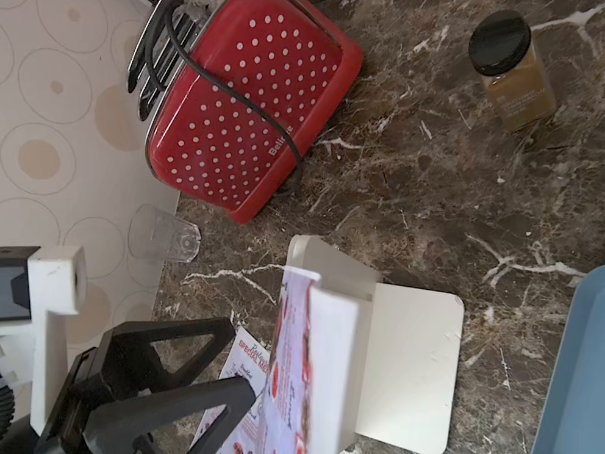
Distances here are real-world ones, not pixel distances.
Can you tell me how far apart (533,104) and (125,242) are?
0.694 m

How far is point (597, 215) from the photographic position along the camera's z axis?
1.117 ft

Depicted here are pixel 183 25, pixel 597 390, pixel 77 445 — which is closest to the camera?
pixel 77 445

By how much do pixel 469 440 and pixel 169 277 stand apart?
55.8cm

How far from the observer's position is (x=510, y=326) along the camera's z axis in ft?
1.187

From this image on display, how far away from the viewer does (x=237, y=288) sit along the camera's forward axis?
2.013 feet

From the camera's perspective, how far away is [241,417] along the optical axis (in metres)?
0.217

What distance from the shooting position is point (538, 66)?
331mm

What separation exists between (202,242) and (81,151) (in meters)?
0.252

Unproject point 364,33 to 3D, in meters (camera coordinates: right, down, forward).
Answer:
(0.082, -0.233, 0.560)

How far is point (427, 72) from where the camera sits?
0.483 meters

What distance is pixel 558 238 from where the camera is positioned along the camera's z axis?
0.355 m

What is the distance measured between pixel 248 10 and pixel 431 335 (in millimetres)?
354

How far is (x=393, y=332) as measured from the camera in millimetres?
411

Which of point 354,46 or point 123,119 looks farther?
point 123,119

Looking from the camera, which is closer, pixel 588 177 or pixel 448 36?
pixel 588 177

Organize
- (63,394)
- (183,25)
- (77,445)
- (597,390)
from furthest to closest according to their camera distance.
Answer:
(183,25), (597,390), (63,394), (77,445)

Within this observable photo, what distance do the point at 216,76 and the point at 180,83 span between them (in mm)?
40

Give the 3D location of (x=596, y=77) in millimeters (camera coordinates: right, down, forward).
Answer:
(258, -121, 368)

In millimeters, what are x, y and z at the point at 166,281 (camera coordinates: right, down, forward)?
(-247, 95, 745)

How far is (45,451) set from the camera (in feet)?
0.617

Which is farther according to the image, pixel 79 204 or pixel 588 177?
pixel 79 204
